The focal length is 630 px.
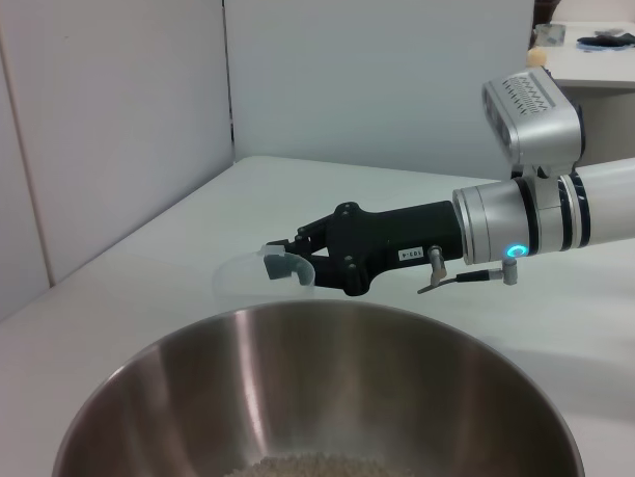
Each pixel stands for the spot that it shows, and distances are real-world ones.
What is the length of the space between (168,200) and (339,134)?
260 millimetres

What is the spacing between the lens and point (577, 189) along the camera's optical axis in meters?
0.41

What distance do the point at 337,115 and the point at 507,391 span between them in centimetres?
59.8

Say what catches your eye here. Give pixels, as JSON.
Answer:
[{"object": "translucent grain cup", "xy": [261, 272]}]

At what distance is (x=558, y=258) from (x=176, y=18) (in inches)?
18.85

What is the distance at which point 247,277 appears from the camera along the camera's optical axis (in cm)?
58.0

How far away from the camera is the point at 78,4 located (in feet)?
1.81

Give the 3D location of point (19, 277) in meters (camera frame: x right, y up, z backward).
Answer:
(-0.250, -0.033, -0.532)

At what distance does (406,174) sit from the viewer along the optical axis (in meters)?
0.82

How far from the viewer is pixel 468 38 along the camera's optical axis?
78.7cm

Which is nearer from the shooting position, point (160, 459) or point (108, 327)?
point (160, 459)

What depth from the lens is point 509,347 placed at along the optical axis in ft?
1.58

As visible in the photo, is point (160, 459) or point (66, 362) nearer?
point (160, 459)

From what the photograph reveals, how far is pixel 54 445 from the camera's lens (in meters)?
0.40

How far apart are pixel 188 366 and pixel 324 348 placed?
80mm

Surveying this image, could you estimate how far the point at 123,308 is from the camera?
0.54m

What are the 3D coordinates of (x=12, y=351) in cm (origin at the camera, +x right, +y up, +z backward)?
(-23.2, -8.6, -48.5)

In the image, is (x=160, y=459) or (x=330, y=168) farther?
(x=330, y=168)
